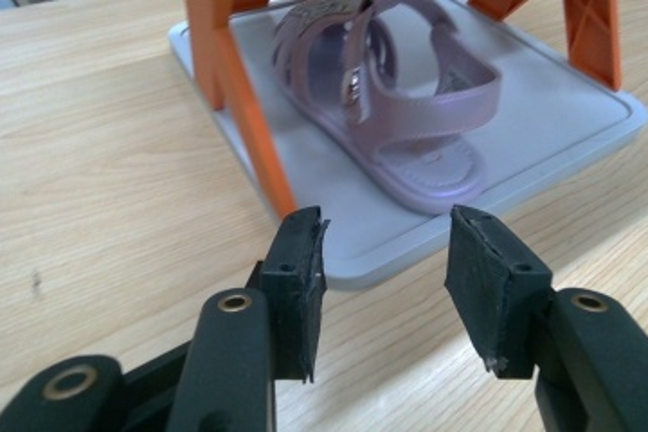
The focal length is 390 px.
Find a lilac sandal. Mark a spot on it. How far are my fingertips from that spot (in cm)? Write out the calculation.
Where the fingertips would meet: at (379, 242), depth ≈ 11.4 cm
Lilac sandal: at (396, 130), depth ≈ 16.5 cm
Forward = object depth - fingertip depth = 16.5 - 11.4 = 5.1 cm
Right of the fingertips ≈ 1.2 cm
Down from the fingertips ≈ -4.4 cm
Total distance = √(forward² + right² + down²) = √(5.1² + 1.2² + (-4.4)²) = 6.8 cm
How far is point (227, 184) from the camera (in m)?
0.213
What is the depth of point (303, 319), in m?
0.076
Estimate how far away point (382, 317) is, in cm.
16.9
